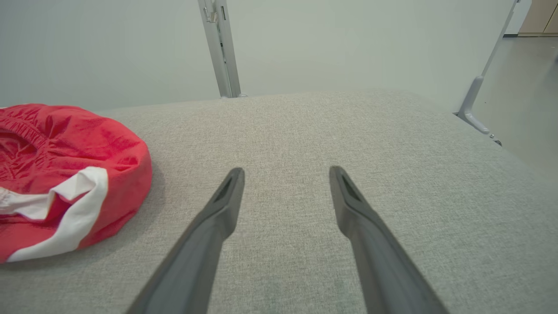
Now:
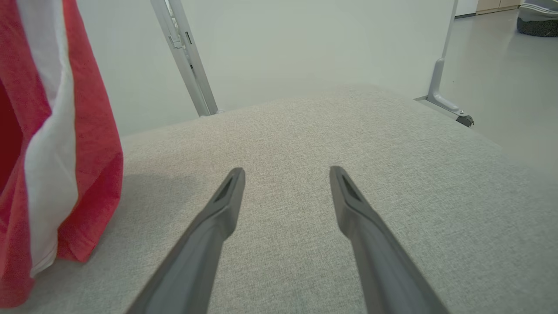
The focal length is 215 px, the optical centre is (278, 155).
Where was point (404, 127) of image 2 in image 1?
[451, 146]
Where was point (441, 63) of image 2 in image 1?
[479, 80]
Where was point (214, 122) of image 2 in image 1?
[240, 105]
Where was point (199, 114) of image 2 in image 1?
[221, 94]
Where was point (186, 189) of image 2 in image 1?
[206, 175]
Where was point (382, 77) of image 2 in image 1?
[416, 86]
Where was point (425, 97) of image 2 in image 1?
[456, 114]
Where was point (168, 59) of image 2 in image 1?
[199, 33]
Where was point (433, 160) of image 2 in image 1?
[484, 188]
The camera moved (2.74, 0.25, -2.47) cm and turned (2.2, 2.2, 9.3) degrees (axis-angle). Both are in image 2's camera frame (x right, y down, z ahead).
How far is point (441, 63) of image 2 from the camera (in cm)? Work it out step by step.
Same point in image 1: (479, 80)
Lens distortion: too large to triangulate
Estimated depth ≈ 93.2 cm
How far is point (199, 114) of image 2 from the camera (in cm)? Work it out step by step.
Same point in image 1: (221, 94)
Lens distortion: small
Without the rotation = (221, 94) rotated by (-2.2, -2.2, -9.3) degrees = (204, 113)
Parallax in x = 204 − 199 = 5 px, too small to triangulate
Estimated depth ≈ 76.6 cm
